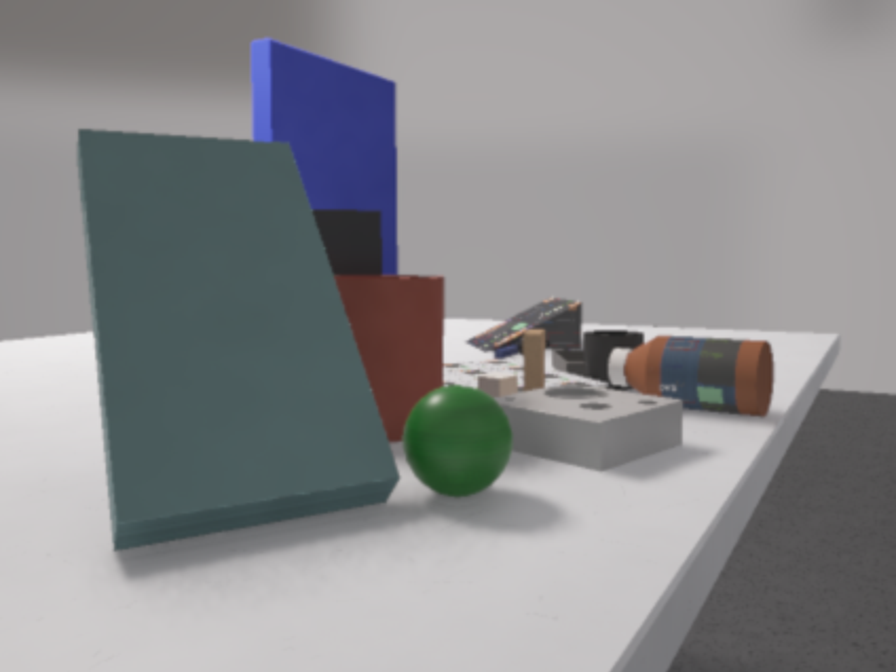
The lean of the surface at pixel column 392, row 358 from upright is 1 deg.
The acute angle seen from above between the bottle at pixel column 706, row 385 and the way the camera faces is 54 deg.
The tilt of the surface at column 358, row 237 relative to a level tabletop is 90 deg.
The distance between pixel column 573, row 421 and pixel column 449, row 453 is 4 inches.
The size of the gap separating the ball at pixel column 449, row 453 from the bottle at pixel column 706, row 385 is 9 inches.
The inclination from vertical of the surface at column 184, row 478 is 43 deg.
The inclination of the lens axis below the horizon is 6 deg.
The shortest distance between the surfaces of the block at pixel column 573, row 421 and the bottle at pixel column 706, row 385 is 3 inches.
